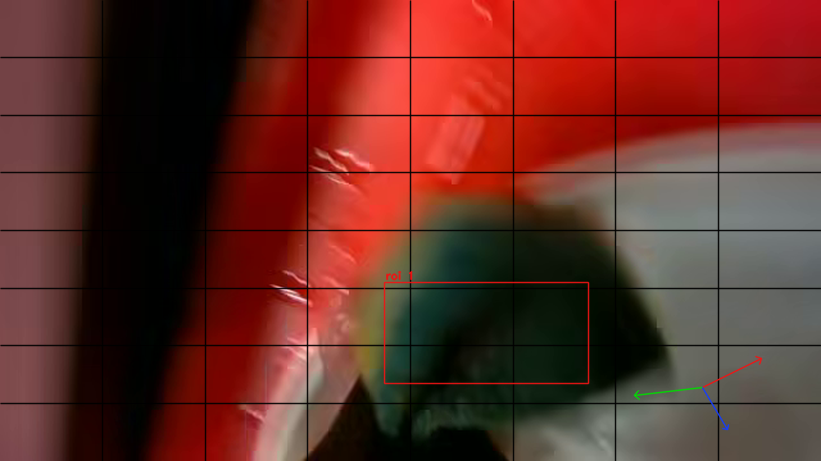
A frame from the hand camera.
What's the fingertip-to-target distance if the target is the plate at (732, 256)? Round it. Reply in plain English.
The straight-line distance between the gripper tips and the plate at (732, 256) is 7 centimetres.

